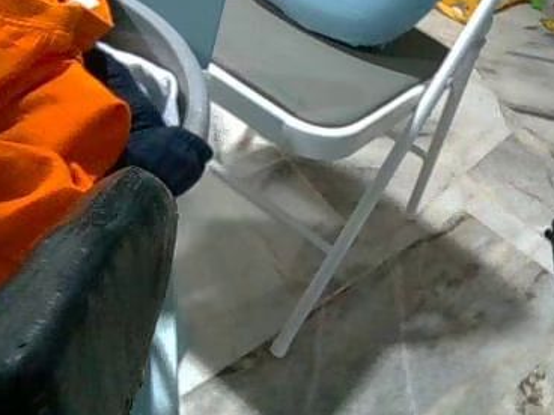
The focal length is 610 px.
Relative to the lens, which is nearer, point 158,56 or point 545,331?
point 158,56

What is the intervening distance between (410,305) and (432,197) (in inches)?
11.13

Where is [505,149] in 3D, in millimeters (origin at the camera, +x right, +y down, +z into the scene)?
(530, -134, 1393)

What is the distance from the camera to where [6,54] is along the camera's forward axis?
28.7cm

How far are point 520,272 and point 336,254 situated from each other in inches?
18.33

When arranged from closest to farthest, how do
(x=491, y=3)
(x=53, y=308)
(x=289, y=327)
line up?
(x=53, y=308)
(x=491, y=3)
(x=289, y=327)

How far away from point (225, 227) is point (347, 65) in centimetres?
42.3

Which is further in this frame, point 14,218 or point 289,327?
point 289,327

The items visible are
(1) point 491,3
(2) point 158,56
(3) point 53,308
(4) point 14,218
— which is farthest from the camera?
(1) point 491,3

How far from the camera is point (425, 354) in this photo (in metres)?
0.994

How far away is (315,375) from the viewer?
94.1 cm

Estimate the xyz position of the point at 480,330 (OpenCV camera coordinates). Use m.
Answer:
(0.352, 0.212, 1.043)

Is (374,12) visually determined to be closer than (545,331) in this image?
Yes

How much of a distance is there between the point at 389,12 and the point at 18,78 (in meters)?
0.588

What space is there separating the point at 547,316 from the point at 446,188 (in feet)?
1.075

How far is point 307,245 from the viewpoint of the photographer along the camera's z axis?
110.5 centimetres

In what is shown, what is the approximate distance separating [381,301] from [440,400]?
0.620 feet

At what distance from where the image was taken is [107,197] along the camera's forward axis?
0.284 feet

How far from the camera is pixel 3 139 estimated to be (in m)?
0.274

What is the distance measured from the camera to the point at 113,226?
0.260 feet

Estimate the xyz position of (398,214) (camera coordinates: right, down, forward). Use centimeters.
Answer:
(23.9, 1.3, 119.6)

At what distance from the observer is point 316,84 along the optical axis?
2.462ft

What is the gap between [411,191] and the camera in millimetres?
1236
